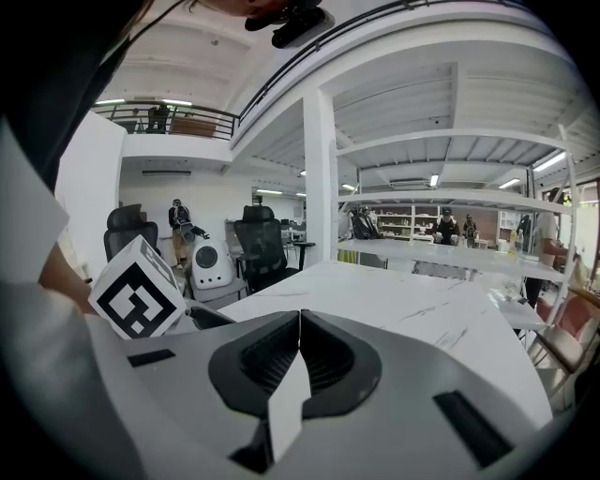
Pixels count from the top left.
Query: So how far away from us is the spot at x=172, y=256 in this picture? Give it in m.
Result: 2.84
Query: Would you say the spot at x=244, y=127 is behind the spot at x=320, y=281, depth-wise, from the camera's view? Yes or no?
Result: yes
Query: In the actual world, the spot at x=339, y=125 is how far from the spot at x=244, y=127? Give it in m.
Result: 1.59
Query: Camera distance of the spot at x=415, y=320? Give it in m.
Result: 0.24
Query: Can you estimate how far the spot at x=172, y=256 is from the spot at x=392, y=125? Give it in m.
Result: 5.34
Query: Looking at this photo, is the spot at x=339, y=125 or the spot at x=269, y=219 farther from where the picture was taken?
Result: spot at x=339, y=125
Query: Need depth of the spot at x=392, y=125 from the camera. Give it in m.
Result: 1.68
